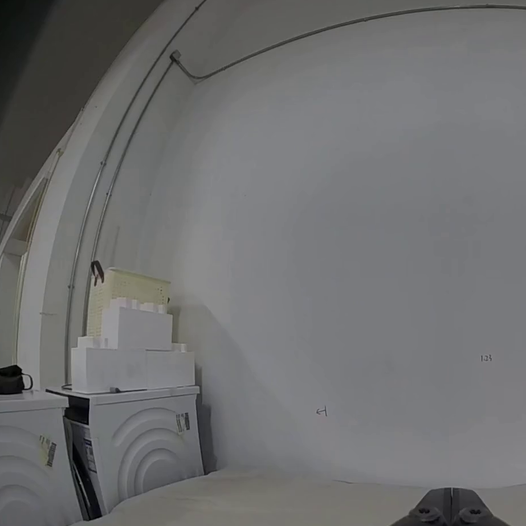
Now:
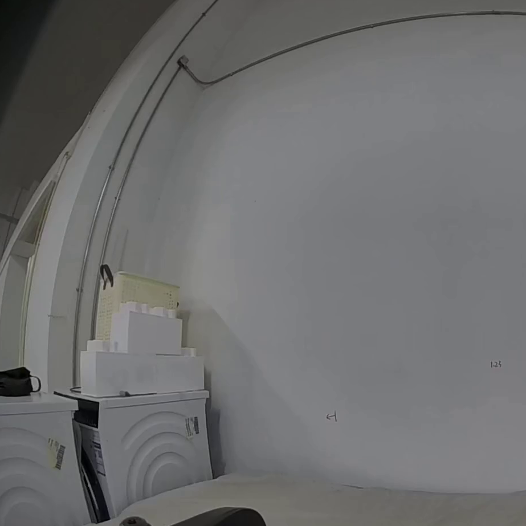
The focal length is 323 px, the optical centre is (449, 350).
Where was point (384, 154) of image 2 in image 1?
[375, 147]
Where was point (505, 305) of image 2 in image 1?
[496, 298]
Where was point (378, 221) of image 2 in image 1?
[368, 214]
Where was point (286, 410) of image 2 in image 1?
[277, 405]
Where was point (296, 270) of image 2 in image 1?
[286, 265]
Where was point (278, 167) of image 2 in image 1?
[269, 161]
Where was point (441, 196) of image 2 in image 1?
[432, 189]
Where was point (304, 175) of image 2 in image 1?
[295, 168]
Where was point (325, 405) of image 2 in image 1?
[315, 400]
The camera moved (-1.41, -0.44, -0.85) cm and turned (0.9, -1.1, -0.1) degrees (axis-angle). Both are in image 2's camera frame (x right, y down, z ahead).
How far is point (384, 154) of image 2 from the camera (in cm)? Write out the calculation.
Match in image 1: (375, 147)
Lens distortion: too large to triangulate
Depth by eye ≈ 126.0 cm
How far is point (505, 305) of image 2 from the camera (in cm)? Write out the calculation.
Match in image 1: (496, 298)
Lens distortion: small
Without the rotation = (496, 298) rotated by (-0.9, 1.1, 0.1) degrees = (502, 303)
Parallax in x = 502 - 505 = -3 px, too small to triangulate
Depth by eye ≈ 117.3 cm
